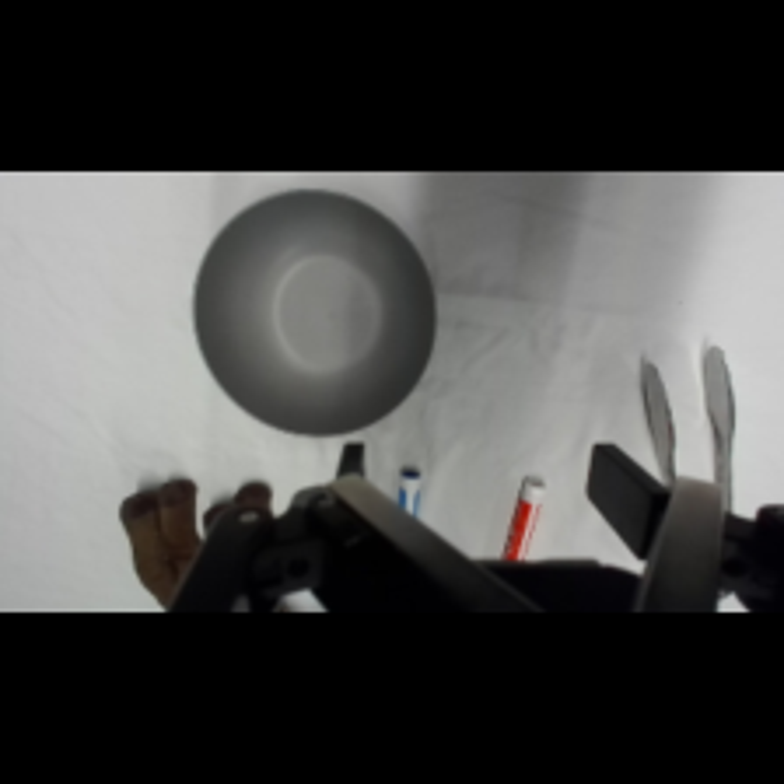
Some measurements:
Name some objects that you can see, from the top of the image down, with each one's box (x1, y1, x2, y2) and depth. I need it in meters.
- gray bowl: [196, 192, 434, 434], 0.355 m
- silver butter knife: [704, 346, 735, 511], 0.366 m
- silver butter knife: [644, 360, 676, 486], 0.370 m
- blue marker: [399, 469, 420, 518], 0.382 m
- red marker: [504, 476, 546, 564], 0.384 m

